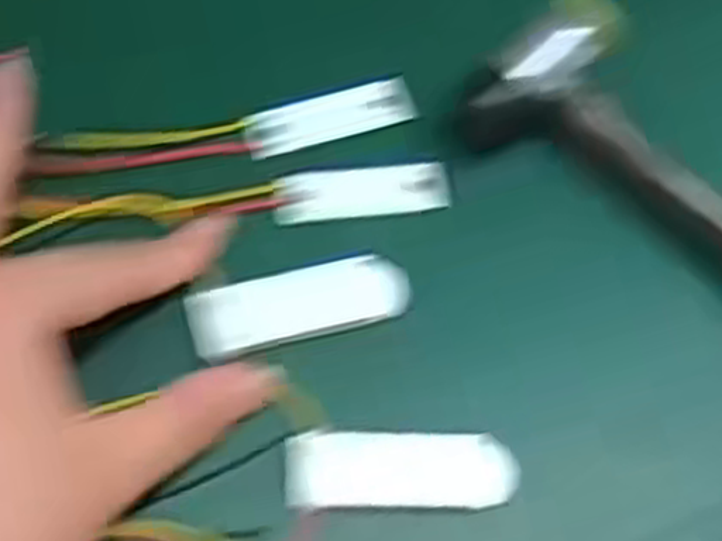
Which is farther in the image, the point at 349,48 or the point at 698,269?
the point at 349,48

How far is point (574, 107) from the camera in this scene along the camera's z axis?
0.358 m

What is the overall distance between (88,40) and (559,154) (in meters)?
0.247

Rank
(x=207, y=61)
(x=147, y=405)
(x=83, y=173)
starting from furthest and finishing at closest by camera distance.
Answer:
(x=207, y=61), (x=83, y=173), (x=147, y=405)

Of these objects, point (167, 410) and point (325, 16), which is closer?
point (167, 410)

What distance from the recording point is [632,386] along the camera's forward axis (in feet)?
1.139

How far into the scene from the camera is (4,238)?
313 mm

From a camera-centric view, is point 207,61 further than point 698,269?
Yes

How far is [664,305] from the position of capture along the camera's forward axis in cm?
34.9

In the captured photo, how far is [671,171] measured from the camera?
0.354 metres

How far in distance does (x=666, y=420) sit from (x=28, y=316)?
0.190 metres

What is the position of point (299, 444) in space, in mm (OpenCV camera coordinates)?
(-17, 49, 313)

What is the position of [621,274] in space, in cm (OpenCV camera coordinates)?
(7.9, 0.1, 35.3)

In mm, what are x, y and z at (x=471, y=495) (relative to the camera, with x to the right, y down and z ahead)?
(30, 62, 313)

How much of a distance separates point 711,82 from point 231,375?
27.5 cm

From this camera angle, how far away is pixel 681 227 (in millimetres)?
351

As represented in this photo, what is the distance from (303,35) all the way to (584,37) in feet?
0.677

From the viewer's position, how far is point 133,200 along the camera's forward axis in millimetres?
339

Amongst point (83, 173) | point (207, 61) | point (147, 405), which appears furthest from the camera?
point (207, 61)

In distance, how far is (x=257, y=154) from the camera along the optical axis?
1.185 feet

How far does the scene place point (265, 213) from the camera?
13.77 inches

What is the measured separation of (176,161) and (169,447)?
0.099m

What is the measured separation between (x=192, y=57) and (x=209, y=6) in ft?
0.081
